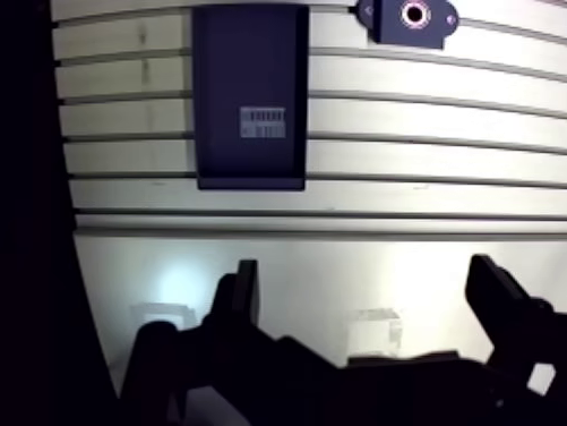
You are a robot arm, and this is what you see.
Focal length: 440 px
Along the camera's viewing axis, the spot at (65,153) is 51.3 cm out.
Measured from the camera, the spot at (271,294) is 58.1 cm away.
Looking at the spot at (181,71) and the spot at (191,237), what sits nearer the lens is the spot at (181,71).
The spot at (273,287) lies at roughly 57.7 cm from the camera.
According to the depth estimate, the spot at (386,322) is 60.1 cm from the camera.
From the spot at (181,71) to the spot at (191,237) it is 20.8 cm.
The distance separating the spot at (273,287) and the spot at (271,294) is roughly 1.2 cm.
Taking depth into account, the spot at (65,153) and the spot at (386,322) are 50.1 cm apart.
